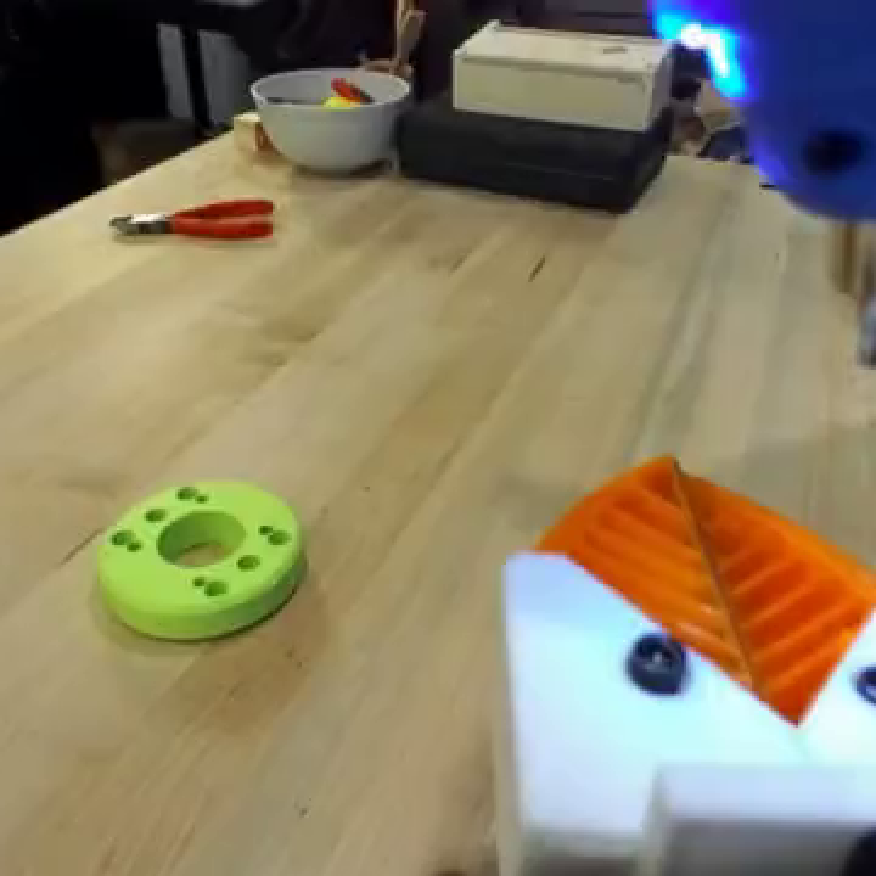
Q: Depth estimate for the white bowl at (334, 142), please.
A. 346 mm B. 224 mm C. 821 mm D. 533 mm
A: C
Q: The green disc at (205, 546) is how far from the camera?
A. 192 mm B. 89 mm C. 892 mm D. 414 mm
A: D
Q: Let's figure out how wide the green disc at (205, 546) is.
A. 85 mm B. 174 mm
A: A
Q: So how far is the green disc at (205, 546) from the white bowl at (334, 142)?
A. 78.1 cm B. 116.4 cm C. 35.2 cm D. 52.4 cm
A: D
